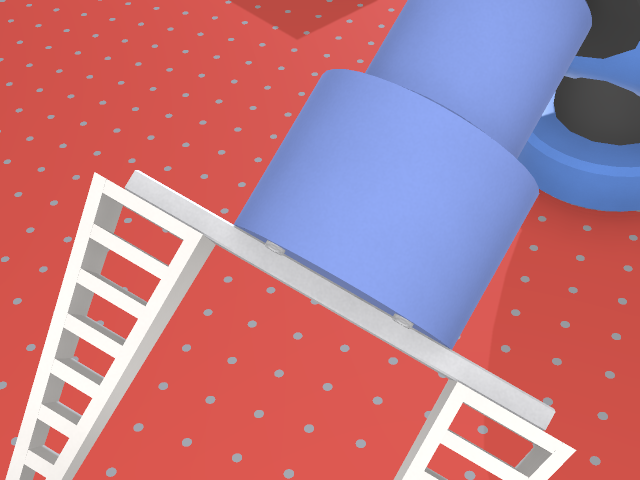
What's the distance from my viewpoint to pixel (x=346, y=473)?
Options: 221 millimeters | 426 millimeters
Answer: 426 millimeters
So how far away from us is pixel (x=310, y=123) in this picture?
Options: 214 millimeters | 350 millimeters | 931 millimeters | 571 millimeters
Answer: 214 millimeters
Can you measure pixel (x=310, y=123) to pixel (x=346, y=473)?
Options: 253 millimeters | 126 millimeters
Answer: 253 millimeters
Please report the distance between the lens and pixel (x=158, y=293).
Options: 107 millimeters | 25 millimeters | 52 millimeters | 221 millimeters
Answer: 221 millimeters
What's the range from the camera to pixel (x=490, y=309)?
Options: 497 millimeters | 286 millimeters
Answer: 497 millimeters
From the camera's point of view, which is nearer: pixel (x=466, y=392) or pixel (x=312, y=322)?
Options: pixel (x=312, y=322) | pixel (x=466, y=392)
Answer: pixel (x=466, y=392)
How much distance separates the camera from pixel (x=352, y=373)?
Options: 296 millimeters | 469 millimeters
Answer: 469 millimeters
